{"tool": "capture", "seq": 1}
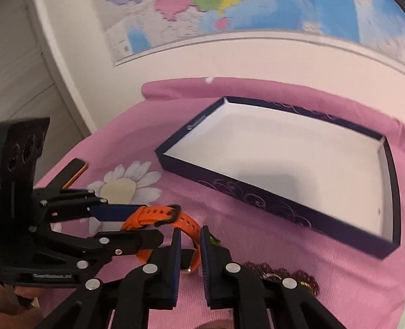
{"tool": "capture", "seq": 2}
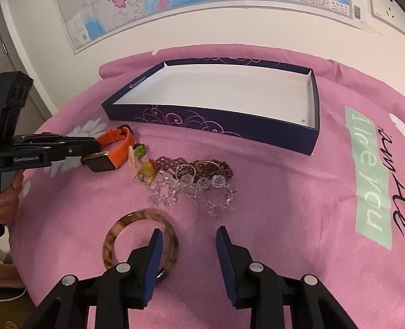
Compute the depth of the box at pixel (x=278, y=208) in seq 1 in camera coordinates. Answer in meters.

0.155 m

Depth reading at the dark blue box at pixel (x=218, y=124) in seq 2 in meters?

0.188 m

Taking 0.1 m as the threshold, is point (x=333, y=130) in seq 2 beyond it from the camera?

yes

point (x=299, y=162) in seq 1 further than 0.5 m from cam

no

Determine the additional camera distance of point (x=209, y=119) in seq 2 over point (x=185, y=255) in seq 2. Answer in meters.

0.073 m

